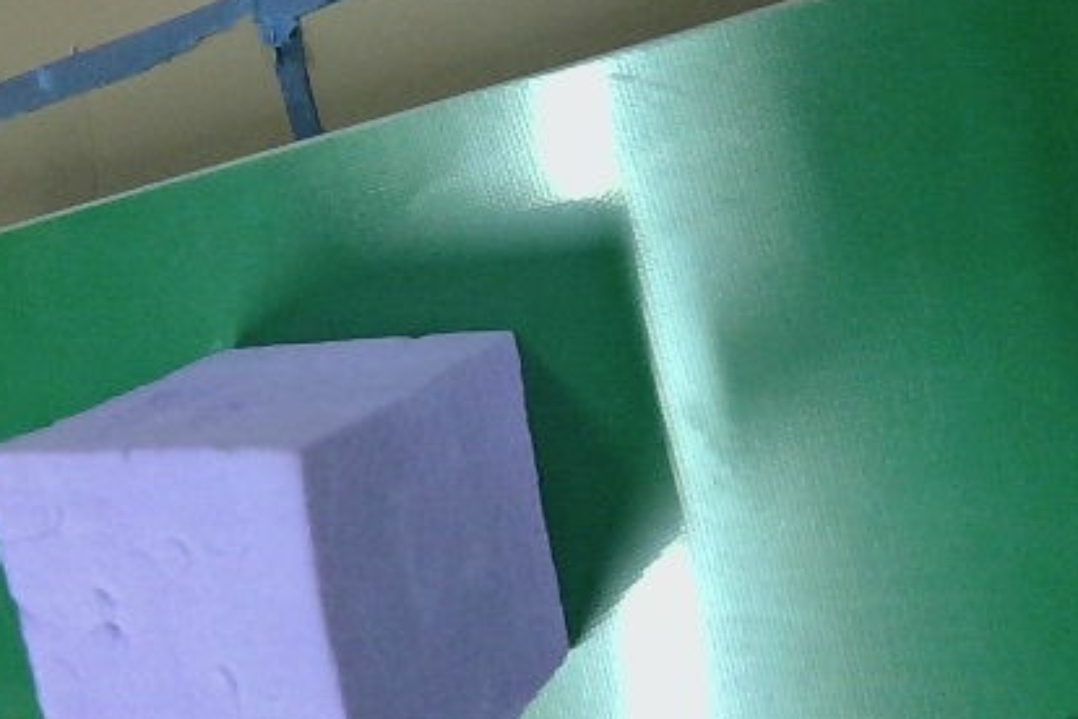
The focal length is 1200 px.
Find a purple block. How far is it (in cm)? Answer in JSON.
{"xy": [282, 540], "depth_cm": 16.2}
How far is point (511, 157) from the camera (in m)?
0.192
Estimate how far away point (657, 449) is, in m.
0.194
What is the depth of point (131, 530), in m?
0.172
